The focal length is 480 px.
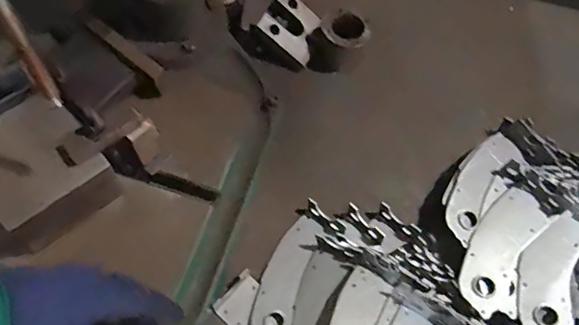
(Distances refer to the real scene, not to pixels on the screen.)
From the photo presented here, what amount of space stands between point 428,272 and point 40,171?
46.0 cm

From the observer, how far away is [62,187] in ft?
1.58

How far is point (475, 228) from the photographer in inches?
23.52

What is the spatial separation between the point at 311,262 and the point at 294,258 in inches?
0.88

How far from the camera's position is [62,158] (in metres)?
0.49

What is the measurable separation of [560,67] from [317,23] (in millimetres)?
431

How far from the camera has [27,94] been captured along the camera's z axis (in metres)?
0.53

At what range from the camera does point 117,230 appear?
1.796 feet

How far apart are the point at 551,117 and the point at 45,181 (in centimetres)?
77.8

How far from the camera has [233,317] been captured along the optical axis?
58.2 cm

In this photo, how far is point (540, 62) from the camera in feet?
2.76

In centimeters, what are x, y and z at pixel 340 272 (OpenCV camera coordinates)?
(6.2, 13.4, 58.2)

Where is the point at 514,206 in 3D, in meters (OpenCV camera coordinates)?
(0.278, 0.054, 0.599)

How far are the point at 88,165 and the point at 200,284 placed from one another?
18.6 cm

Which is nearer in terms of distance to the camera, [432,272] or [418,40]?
[432,272]

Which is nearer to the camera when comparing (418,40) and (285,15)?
(285,15)

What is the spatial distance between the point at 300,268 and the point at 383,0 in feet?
1.64

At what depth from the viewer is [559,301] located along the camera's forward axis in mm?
553

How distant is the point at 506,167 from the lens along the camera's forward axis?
629 millimetres

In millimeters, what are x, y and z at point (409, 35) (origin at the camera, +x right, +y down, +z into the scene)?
(213, -225, 852)

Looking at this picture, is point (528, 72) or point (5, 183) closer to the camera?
point (5, 183)

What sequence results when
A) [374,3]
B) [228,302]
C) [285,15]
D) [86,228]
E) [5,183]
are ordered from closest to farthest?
[5,183] < [86,228] < [228,302] < [285,15] < [374,3]

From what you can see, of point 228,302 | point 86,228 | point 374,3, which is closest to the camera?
point 86,228
